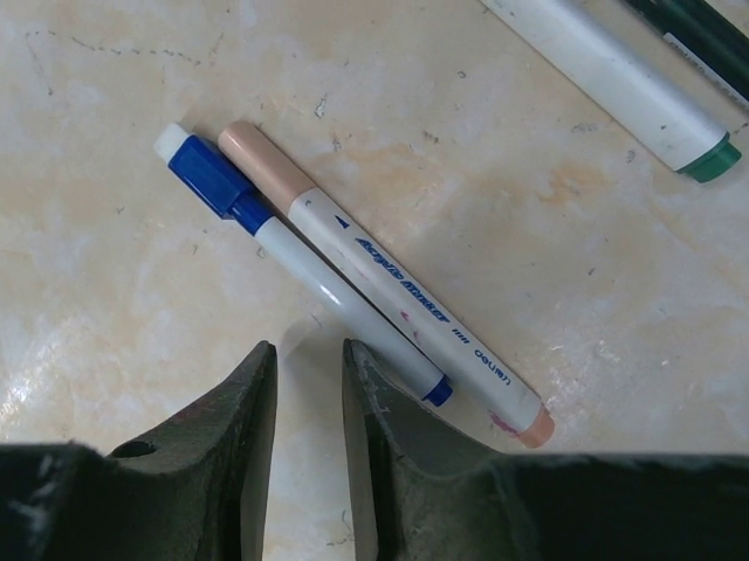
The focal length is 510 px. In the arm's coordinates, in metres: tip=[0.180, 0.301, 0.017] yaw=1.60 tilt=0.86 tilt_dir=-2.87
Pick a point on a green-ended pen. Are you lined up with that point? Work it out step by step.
Green-ended pen: pixel (610, 83)
Spot straight below the gripper: (315, 350)
Gap right in the image: about 0.077 m
Gap up in the image: about 0.070 m
Image right, in the arm's axes = (cos(yaw), sin(yaw)) = (cos(1.60), sin(1.60)) = (-0.029, 1.000)
Image up, in the arm's axes = (-sin(yaw), cos(yaw)) = (-1.000, -0.029)
Move = gap right * image right + gap up * image up = 0.077 * (-0.029, 1.000) + 0.070 * (-1.000, -0.029) = (-0.072, 0.075) m
Target = tip + move = (0.180, 0.301) + (-0.072, 0.075) = (0.108, 0.376) m
Length of the move = sqrt((-0.072)^2 + 0.075^2) = 0.104 m
Lined up (within 0.02 m)? 0.104 >= 0.02, so no
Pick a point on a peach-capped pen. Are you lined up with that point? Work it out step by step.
Peach-capped pen: pixel (389, 281)
Spot straight below the gripper: (315, 350)
Gap right in the image: about 0.024 m
Gap up in the image: about 0.021 m
Image right, in the arm's axes = (cos(yaw), sin(yaw)) = (cos(1.60), sin(1.60)) = (-0.029, 1.000)
Image up, in the arm's axes = (-sin(yaw), cos(yaw)) = (-1.000, -0.029)
Move = gap right * image right + gap up * image up = 0.024 * (-0.029, 1.000) + 0.021 * (-1.000, -0.029) = (-0.022, 0.023) m
Target = tip + move = (0.180, 0.301) + (-0.022, 0.023) = (0.158, 0.324) m
Length of the move = sqrt((-0.022)^2 + 0.023^2) = 0.032 m
Lined up (within 0.02 m)? 0.032 >= 0.02, so no
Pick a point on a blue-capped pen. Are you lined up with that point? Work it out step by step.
Blue-capped pen: pixel (295, 251)
Spot straight below the gripper: (315, 350)
Gap right in the image: about -0.003 m
Gap up in the image: about 0.029 m
Image right, in the arm's axes = (cos(yaw), sin(yaw)) = (cos(1.60), sin(1.60)) = (-0.029, 1.000)
Image up, in the arm's axes = (-sin(yaw), cos(yaw)) = (-1.000, -0.029)
Move = gap right * image right + gap up * image up = -0.003 * (-0.029, 1.000) + 0.029 * (-1.000, -0.029) = (-0.029, -0.004) m
Target = tip + move = (0.180, 0.301) + (-0.029, -0.004) = (0.151, 0.297) m
Length of the move = sqrt((-0.029)^2 + (-0.004)^2) = 0.029 m
Lined up (within 0.02 m)? 0.029 >= 0.02, so no
